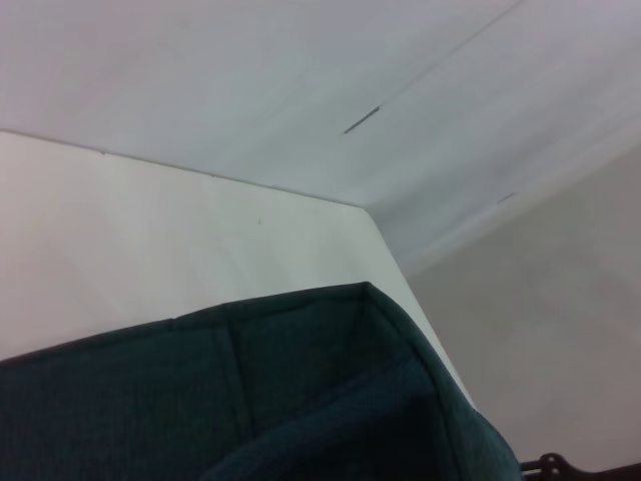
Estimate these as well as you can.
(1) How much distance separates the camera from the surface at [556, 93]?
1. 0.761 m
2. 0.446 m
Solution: 1. 0.761 m
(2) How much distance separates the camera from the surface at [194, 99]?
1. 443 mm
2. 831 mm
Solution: 1. 443 mm
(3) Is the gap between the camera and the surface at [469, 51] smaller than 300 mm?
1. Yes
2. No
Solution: 2. No
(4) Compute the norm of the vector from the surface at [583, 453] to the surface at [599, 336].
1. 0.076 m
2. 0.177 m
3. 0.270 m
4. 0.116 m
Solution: 3. 0.270 m
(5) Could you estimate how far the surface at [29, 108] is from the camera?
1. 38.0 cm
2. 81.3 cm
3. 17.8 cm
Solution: 1. 38.0 cm
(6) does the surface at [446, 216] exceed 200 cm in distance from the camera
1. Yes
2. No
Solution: 2. No
